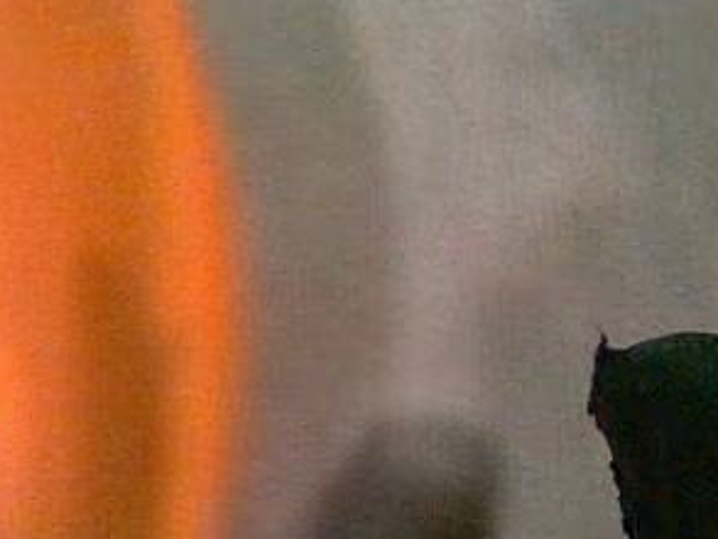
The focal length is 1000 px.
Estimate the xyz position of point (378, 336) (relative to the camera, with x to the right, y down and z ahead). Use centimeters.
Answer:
(0.3, 1.1, 16.3)

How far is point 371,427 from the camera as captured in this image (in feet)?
0.51

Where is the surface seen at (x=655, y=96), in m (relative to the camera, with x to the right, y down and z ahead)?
(0.047, -0.028, 0.169)

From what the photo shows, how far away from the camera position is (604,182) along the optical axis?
0.17 meters

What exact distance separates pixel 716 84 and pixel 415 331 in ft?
0.20

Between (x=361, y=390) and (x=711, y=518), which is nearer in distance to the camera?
(x=711, y=518)

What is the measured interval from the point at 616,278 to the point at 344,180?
0.05 metres

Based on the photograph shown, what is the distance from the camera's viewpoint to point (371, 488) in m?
0.15

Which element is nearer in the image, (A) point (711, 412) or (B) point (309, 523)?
(A) point (711, 412)

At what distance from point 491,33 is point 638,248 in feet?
0.16

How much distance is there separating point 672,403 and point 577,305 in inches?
2.77

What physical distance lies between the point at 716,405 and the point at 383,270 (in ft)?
0.29

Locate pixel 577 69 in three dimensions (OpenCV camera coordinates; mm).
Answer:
(36, -33, 175)

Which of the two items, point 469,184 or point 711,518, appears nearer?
point 711,518

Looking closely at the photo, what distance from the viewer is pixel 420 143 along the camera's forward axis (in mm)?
177

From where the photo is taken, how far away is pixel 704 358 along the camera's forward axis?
3.53 inches

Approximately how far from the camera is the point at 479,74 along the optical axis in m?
0.18

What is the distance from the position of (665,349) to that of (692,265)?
0.07 meters

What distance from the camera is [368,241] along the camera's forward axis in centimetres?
17.1

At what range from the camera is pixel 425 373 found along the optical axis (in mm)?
158

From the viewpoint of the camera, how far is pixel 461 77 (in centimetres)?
18.0
